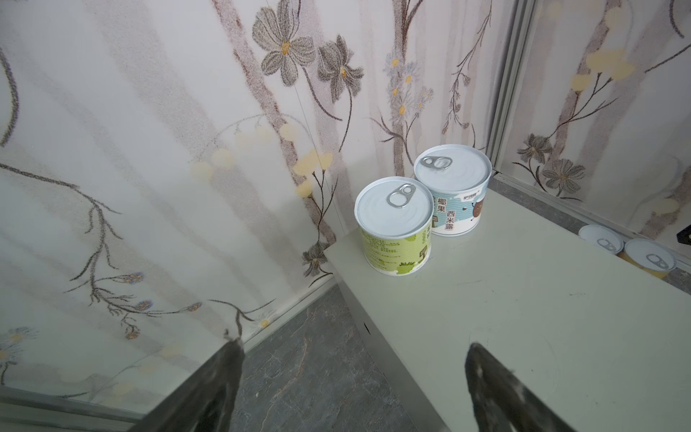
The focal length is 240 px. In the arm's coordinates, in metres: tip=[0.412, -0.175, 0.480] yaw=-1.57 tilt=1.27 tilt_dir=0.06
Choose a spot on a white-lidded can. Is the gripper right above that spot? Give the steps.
White-lidded can: at (452, 168)
Going straight down, the gripper lands at: (383, 412)
Gap right in the image ≈ 0.095 m
Gap up in the image ≈ 0.176 m
Image right, in the arm's axes = (cos(yaw), sin(yaw)) = (cos(-1.57), sin(-1.57)) = (0.001, -1.000)
Image up, in the arm's axes = (-sin(yaw), cos(yaw)) = (1.000, 0.001)
Move = gap right × image right + gap up × image up = 0.095 × (0.001, -1.000) + 0.176 × (1.000, 0.001) = (0.176, -0.095) m
Target = tip + move = (0.412, -0.175) + (0.176, -0.095) = (0.588, -0.270) m
Distance to move = √(0.176² + (-0.095)²) = 0.200 m
Lined up (within 0.02 m)? 0.200 ≥ 0.02, so no
